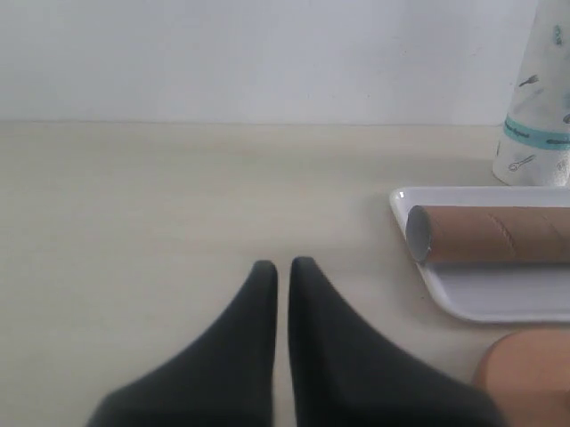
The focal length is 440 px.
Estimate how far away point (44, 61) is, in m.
0.626
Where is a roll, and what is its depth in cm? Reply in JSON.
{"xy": [442, 233], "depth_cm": 37.6}
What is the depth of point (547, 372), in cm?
29.5
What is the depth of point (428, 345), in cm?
33.3
